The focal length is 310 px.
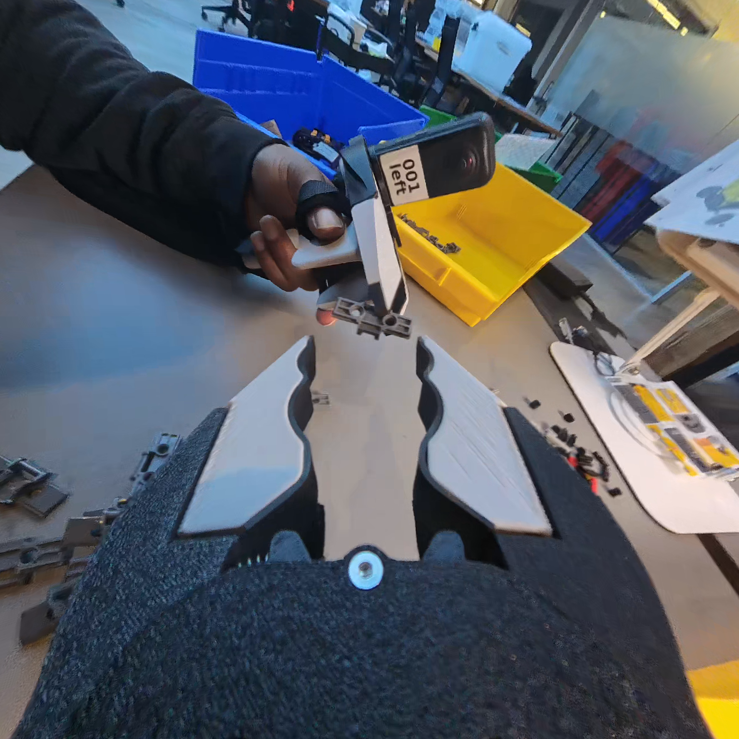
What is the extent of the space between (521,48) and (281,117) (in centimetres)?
410.8

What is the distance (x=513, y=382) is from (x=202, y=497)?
318 millimetres

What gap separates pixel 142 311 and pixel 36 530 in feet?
0.460

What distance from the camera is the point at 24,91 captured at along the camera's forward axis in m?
0.215

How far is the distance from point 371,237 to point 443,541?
13.6 cm

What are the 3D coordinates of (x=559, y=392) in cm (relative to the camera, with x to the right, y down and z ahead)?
(21.1, 2.5, 34.5)

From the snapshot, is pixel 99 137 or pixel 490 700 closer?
pixel 490 700

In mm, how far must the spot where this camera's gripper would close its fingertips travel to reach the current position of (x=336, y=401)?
91

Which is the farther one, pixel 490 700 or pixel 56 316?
pixel 56 316

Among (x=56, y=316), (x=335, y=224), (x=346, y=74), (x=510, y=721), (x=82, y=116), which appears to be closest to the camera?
(x=510, y=721)

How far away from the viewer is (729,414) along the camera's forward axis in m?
2.200

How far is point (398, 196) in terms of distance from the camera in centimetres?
25.3

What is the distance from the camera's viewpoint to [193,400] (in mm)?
193

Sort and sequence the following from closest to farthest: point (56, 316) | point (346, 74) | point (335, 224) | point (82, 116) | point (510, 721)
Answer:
point (510, 721) → point (335, 224) → point (56, 316) → point (82, 116) → point (346, 74)

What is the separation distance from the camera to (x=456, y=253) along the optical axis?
1.534 ft

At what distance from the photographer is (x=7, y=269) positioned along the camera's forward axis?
201 mm

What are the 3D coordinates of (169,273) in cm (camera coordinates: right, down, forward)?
(-16.1, -7.7, 24.9)

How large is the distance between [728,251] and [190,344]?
0.435 meters

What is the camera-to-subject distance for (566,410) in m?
0.329

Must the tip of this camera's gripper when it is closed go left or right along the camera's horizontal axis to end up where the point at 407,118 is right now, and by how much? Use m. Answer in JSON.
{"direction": "right", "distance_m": 0.064}

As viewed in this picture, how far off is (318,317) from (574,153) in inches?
237.91

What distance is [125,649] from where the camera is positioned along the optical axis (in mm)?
45

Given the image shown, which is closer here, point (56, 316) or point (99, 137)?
point (56, 316)

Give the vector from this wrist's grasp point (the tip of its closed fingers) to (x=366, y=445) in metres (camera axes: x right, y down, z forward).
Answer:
(-0.002, 0.068, 0.065)

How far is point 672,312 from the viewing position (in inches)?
126.03

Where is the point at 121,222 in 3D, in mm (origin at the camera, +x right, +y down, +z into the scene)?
(-211, -125, 264)

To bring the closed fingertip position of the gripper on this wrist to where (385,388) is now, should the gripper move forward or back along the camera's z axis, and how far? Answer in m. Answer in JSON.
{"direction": "forward", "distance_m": 0.104}
